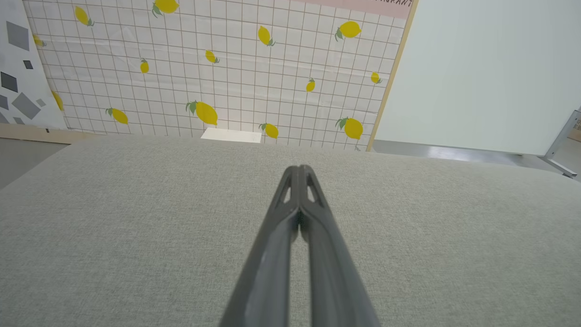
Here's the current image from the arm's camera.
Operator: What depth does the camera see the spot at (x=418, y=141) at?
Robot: ~117.8 cm
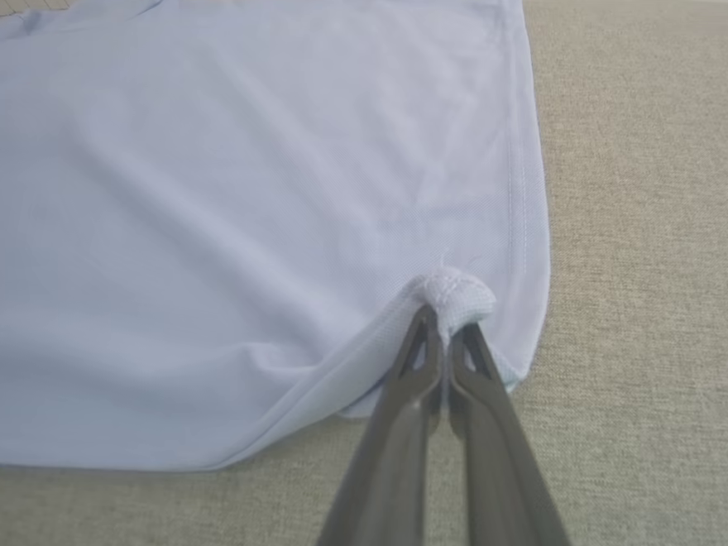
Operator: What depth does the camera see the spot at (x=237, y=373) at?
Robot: ~15.7 cm
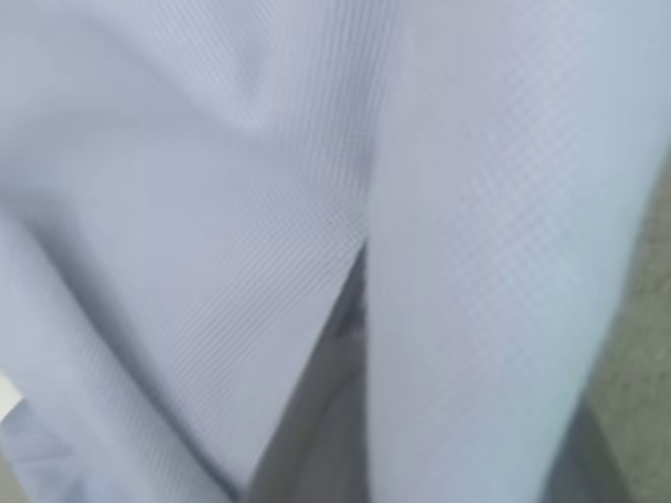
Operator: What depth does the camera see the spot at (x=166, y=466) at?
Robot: ~15.4 cm
